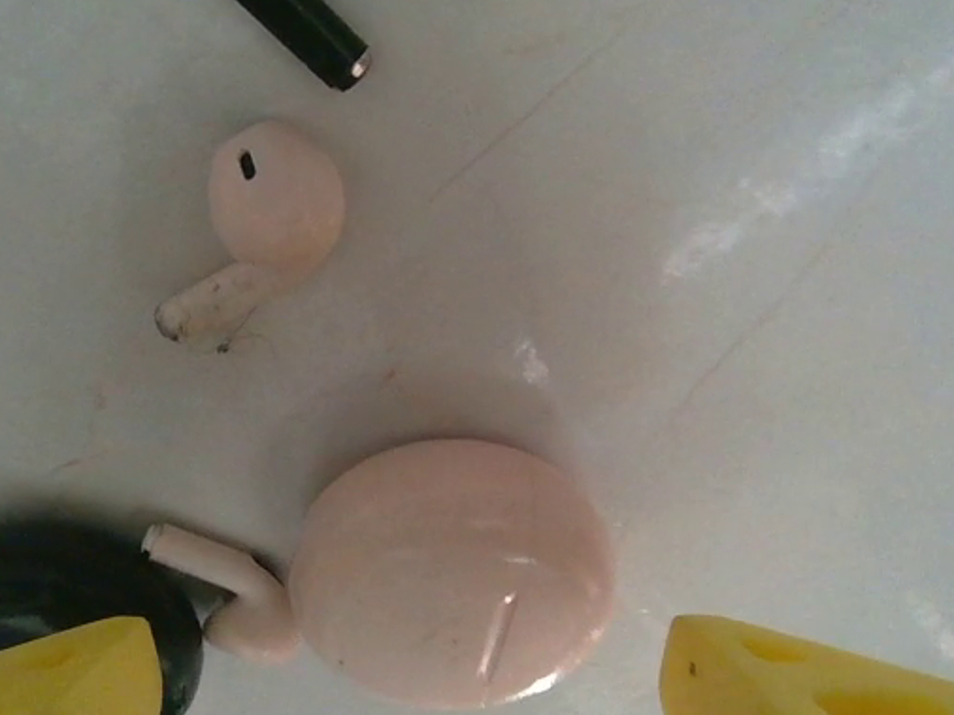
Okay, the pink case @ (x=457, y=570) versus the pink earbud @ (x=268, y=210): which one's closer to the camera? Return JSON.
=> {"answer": "pink earbud"}
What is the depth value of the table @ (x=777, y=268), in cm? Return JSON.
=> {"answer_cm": 9.8}
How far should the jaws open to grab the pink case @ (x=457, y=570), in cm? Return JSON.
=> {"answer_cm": 5.0}
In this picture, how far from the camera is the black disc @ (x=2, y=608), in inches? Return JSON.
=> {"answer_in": 4.2}
